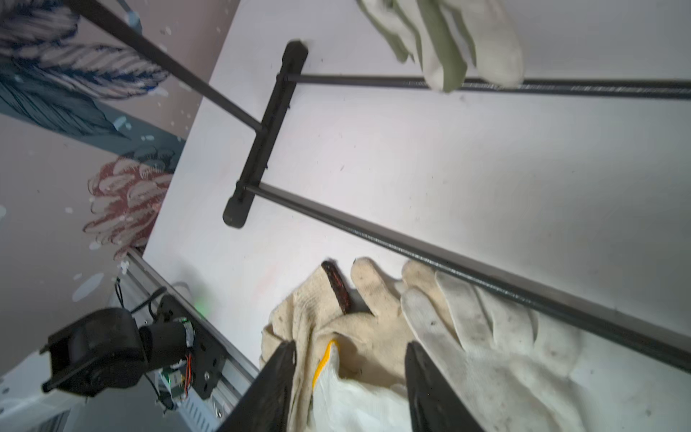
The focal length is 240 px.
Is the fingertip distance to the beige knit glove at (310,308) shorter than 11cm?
No
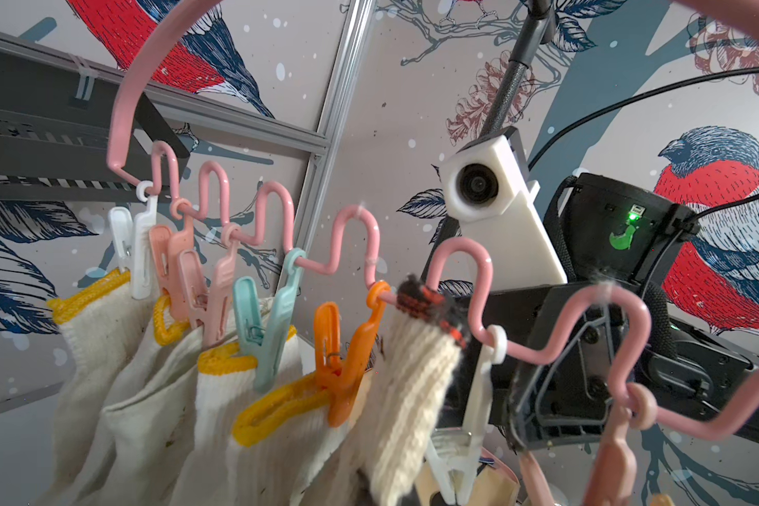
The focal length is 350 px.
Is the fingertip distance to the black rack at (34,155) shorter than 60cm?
Yes
